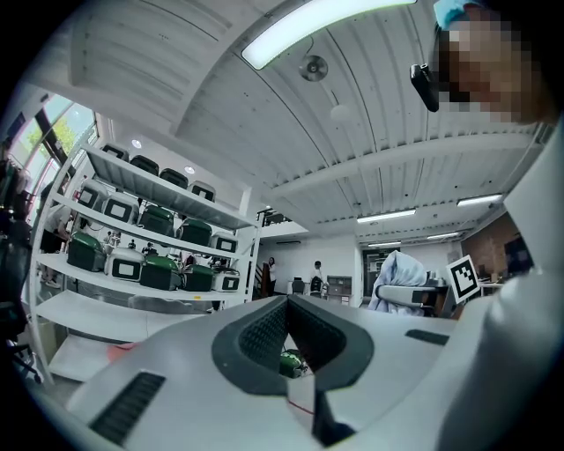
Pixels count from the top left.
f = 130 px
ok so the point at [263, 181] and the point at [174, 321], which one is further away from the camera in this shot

Probably the point at [263, 181].

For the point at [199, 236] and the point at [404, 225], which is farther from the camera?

The point at [404, 225] sits farther back.

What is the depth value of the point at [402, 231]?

Looks like 388 centimeters.

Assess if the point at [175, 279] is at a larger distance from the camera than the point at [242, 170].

No

